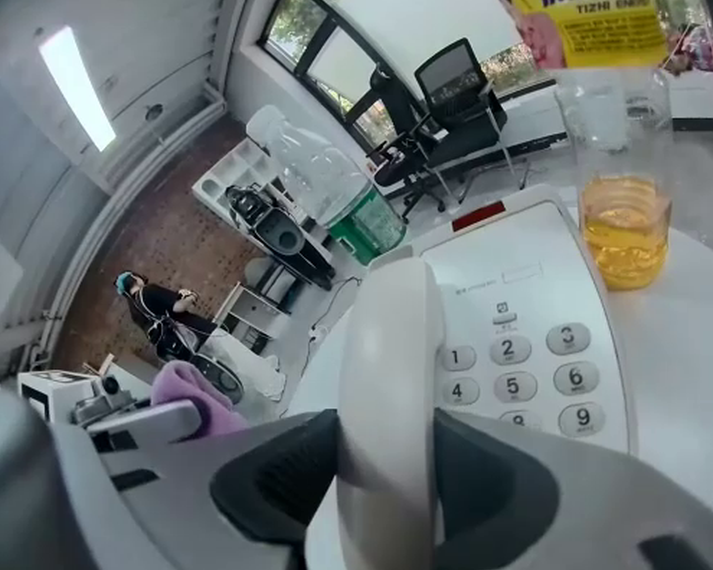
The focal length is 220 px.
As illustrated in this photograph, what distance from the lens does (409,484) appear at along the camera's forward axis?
0.210 ft

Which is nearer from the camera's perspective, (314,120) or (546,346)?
(546,346)

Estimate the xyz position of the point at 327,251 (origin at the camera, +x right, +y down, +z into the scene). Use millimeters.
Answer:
(-389, -457, 2923)

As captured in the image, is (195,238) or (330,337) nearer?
(330,337)

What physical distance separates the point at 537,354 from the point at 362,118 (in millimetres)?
2968

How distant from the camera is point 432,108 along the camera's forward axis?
1.268 m

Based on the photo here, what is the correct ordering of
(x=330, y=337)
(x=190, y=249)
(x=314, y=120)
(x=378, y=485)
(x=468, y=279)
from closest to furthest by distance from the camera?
(x=378, y=485), (x=468, y=279), (x=330, y=337), (x=314, y=120), (x=190, y=249)

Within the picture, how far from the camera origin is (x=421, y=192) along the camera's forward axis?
1.798 metres

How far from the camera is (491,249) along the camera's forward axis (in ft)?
0.386

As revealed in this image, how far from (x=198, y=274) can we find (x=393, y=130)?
297.5cm

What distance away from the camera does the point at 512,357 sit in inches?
3.40

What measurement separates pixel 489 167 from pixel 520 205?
1950mm

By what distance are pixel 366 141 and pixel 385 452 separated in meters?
3.025

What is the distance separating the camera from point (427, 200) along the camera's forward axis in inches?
74.87

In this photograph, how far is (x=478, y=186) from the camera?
58.01 inches

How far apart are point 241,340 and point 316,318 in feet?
4.670

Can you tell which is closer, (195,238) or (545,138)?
(545,138)

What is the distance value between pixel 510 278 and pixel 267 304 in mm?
2897

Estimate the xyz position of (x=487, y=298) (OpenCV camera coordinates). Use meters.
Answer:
(0.073, 0.007, 0.109)

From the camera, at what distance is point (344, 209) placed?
0.182 m

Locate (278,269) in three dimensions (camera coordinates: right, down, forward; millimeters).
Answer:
(-1009, -203, 2775)

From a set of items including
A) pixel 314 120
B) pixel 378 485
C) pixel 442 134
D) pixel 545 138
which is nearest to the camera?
pixel 378 485

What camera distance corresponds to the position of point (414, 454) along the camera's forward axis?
0.068 metres
